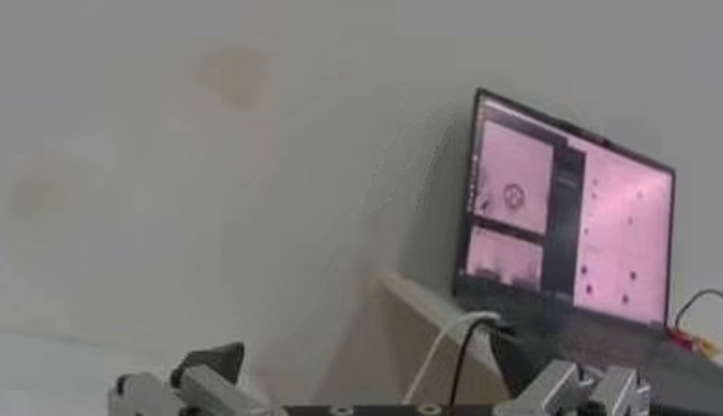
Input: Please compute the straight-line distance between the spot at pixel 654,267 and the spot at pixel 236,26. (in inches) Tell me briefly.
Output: I'd say 24.7 inches.
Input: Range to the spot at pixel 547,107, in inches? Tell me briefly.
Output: It's about 32.7 inches away.
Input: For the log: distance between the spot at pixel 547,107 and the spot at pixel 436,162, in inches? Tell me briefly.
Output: 7.2 inches or so.
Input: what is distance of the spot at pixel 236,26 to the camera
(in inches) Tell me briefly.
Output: Its depth is about 26.0 inches.
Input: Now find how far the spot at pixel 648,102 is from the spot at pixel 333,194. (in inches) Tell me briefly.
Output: That's roughly 19.9 inches.
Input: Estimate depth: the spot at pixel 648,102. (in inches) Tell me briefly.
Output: Depth: 35.5 inches.
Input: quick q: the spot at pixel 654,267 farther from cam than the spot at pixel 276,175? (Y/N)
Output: Y.
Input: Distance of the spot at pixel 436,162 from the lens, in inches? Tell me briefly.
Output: Approximately 30.7 inches.
